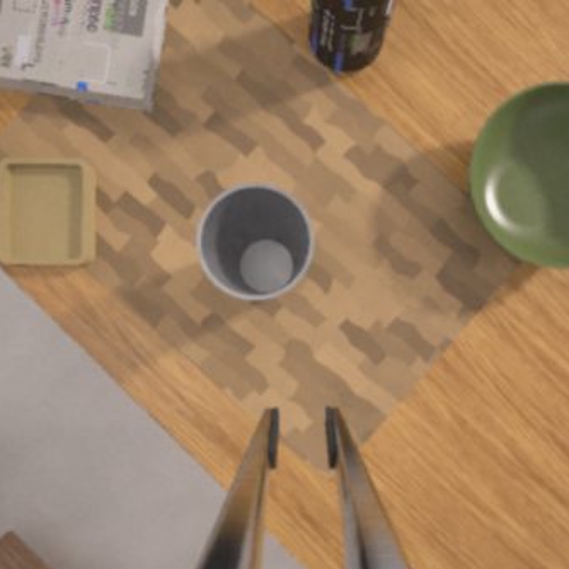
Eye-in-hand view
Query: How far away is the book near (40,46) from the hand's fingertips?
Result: about 42.2 centimeters
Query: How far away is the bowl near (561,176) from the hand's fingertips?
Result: about 37.5 centimeters
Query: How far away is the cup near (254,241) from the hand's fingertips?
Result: about 23.0 centimeters
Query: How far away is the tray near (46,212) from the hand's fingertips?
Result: about 34.8 centimeters
